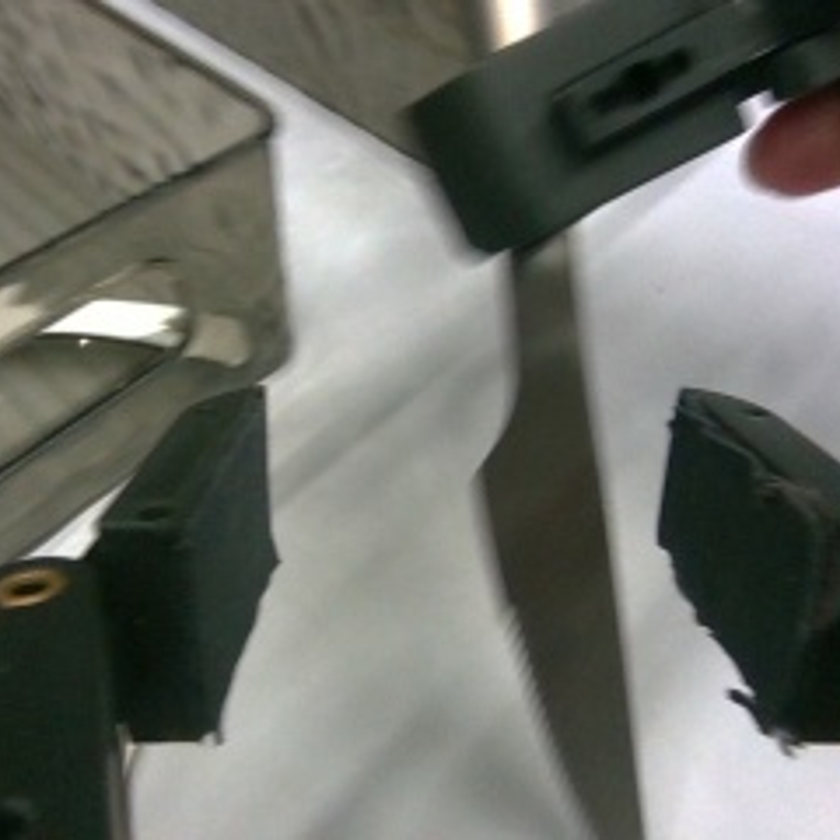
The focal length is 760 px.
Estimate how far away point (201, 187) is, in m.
0.156
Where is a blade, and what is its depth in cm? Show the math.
Pixel: (540, 477)
Edges: (500, 552), (607, 537)
Span in the image = √((607 - 500)² + (552 - 537)²) = 108 px
Real span ≈ 1.7 cm
Distance from the camera = focal length · real span / span in the image = 760 · 1.7 / 108 = 12.0 cm
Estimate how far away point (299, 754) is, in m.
0.162
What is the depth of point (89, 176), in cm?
26.2
